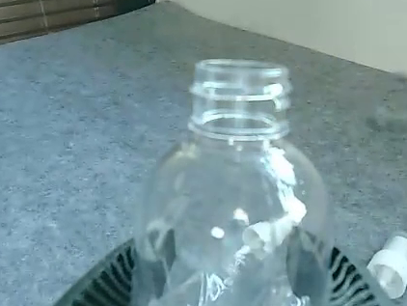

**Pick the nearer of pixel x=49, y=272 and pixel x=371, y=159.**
pixel x=49, y=272

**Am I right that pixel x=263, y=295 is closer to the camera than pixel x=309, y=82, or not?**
Yes.

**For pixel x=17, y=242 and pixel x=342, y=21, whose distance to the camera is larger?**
pixel x=342, y=21

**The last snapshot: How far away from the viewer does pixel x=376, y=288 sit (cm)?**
9.5

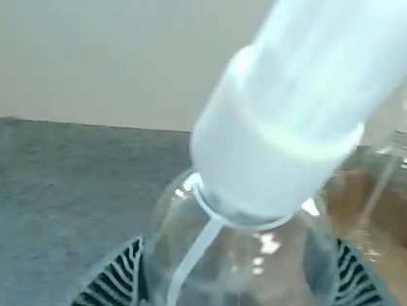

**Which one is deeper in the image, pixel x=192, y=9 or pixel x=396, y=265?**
pixel x=192, y=9

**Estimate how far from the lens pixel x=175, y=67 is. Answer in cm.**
45.7

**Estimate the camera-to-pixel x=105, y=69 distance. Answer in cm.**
46.9

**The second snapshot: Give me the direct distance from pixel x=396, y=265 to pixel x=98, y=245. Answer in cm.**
22.3

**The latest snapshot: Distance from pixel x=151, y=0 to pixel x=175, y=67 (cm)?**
6.9

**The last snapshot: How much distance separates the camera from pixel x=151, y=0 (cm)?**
42.8

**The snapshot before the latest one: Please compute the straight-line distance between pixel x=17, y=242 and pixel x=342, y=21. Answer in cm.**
40.9

